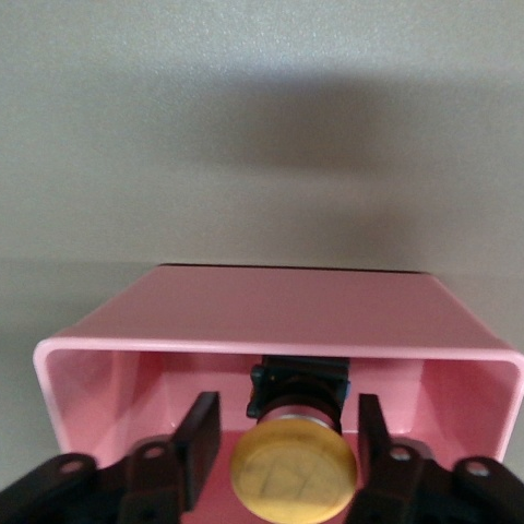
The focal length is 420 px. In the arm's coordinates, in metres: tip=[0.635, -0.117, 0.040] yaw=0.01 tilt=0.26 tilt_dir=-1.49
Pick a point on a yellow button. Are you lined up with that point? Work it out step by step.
Yellow button: pixel (293, 464)
Where the gripper would land: (291, 417)
Gap right in the picture ≈ 0.002 m
Gap up in the picture ≈ 0.014 m, after correcting for the viewing angle (in raw pixels, the point is below the landing spot)
Picture right, in the arm's axes = (cos(yaw), sin(yaw)) = (cos(0.01), sin(0.01)) = (1.000, 0.010)
Picture up, in the arm's axes = (-sin(yaw), cos(yaw)) = (-0.010, 1.000)
Move = gap right · picture right + gap up · picture up = 0.002 · (1.000, 0.010) + 0.014 · (-0.010, 1.000) = (0.002, 0.014) m
New position = tip + move = (0.635, -0.117) + (0.002, 0.014) = (0.637, -0.103) m
Distance to move = √(0.002² + 0.014²) = 0.014 m
Lined up (within 0.02 m)? 0.014 < 0.02, so yes
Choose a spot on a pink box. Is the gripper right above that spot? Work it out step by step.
Pink box: pixel (296, 311)
Where the gripper would land: (291, 417)
Gap right in the picture ≈ 0.003 m
Gap up in the picture ≈ 0.047 m
Picture right, in the arm's axes = (cos(yaw), sin(yaw)) = (cos(0.01), sin(0.01)) = (1.000, 0.010)
Picture up, in the arm's axes = (-sin(yaw), cos(yaw)) = (-0.010, 1.000)
Move = gap right · picture right + gap up · picture up = 0.003 · (1.000, 0.010) + 0.047 · (-0.010, 1.000) = (0.003, 0.047) m
New position = tip + move = (0.635, -0.117) + (0.003, 0.047) = (0.638, -0.070) m
Distance to move = √(0.003² + 0.047²) = 0.047 m
Lined up (within 0.02 m)? 0.047 ≥ 0.02, so no
